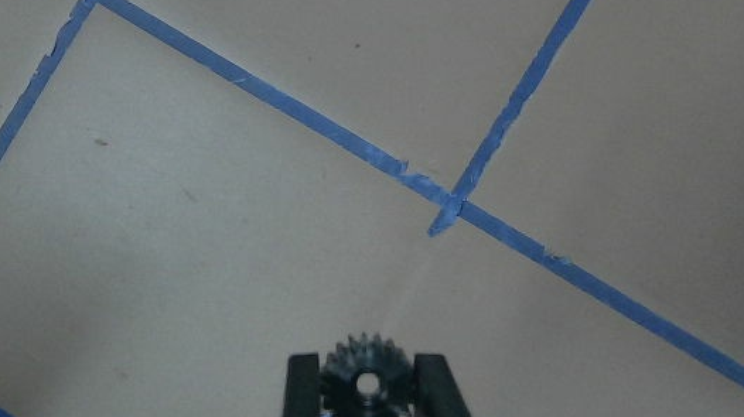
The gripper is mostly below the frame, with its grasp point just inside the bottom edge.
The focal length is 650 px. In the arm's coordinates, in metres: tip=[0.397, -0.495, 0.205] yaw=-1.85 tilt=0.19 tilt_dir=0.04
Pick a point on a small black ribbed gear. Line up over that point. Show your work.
Small black ribbed gear: at (367, 413)
Where the gripper would land: (367, 401)
Error right in the picture ≈ -0.001 m
Error up in the picture ≈ 0.002 m
Picture right, in the arm's axes = (cos(yaw), sin(yaw)) = (cos(-1.85), sin(-1.85)) = (-0.276, -0.961)
Picture up, in the arm's axes = (-sin(yaw), cos(yaw)) = (0.961, -0.276)
Move = error right × picture right + error up × picture up = -0.001 × (-0.276, -0.961) + 0.002 × (0.961, -0.276) = (0.002, 0.000) m
Goal = tip + move = (0.397, -0.495) + (0.002, 0.000) = (0.399, -0.495) m
Distance to move = √(0.002² + 0.000²) = 0.002 m
Lined up already (within 0.02 m)? 0.002 < 0.02, so yes
